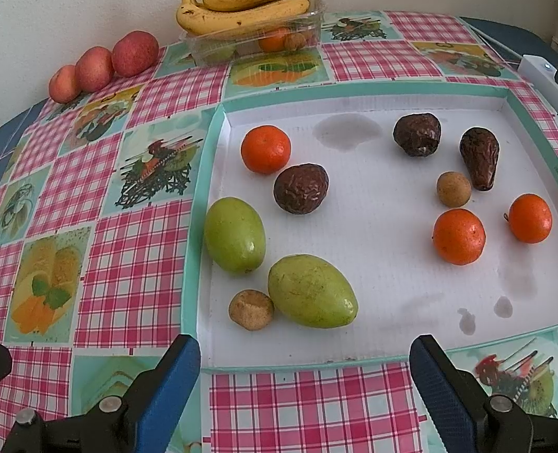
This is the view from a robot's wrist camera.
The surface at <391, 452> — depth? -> 13.8 centimetres
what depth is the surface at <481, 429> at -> 5.4 centimetres
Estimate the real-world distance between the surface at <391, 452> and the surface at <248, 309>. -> 11.9 centimetres
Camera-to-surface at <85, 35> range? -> 44.5 centimetres
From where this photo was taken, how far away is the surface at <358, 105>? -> 28.4 centimetres
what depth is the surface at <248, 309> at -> 18.0 centimetres
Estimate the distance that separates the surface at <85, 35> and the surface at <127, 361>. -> 58.4 centimetres
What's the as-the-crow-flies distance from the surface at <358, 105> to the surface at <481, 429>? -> 28.4 centimetres
